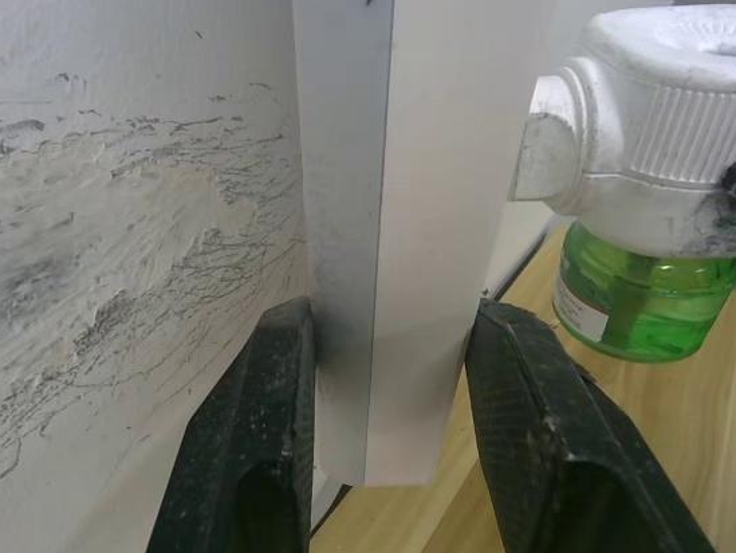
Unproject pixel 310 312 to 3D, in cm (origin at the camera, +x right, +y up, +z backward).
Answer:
(-1.0, -0.6, -9.1)

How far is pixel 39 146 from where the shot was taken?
0.09 m

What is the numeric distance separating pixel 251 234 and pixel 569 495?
111 mm

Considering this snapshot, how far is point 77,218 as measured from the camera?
101 mm

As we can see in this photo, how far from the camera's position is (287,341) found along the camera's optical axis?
7.9 cm

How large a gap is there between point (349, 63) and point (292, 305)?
0.04 metres

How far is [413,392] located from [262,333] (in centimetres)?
3.0

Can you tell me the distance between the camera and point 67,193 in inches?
3.82

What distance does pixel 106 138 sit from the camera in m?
0.10

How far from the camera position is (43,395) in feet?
0.37

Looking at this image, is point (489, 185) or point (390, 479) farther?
point (390, 479)

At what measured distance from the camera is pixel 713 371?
43.5 centimetres

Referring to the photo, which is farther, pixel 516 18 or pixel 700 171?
pixel 700 171

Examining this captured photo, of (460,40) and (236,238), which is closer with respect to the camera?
(460,40)

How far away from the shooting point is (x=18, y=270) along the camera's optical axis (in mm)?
95

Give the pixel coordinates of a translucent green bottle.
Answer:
(641, 309)

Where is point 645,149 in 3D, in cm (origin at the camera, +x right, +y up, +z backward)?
(5.2, 2.4, -10.2)

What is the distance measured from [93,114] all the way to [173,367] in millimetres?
78
